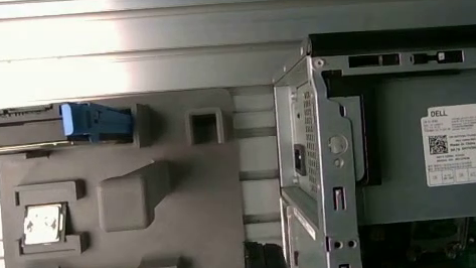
What's the actual width across the processor chip at x=45, y=219?
Options: 3.5 cm | 2.1 cm | 6.0 cm | 10.3 cm
Answer: 3.5 cm
What is the depth value of the processor chip at x=45, y=219?
Options: 19.0 cm | 5.5 cm | 35.0 cm | 10.3 cm
Answer: 35.0 cm
